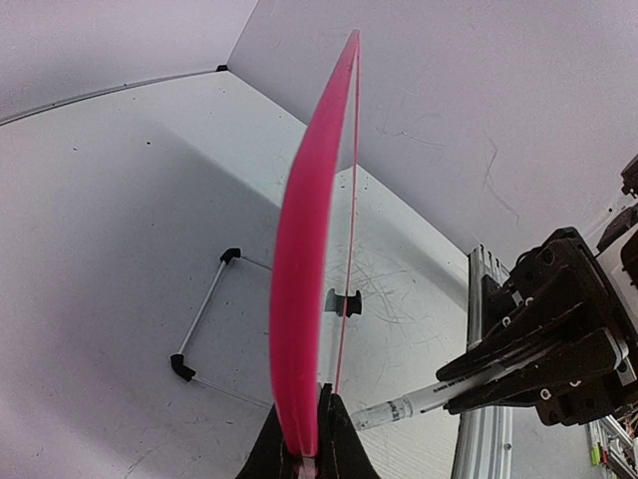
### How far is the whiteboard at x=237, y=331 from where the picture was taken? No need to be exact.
12 inches.

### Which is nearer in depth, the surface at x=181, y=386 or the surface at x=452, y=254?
The surface at x=181, y=386.

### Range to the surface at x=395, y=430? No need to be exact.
13 inches.

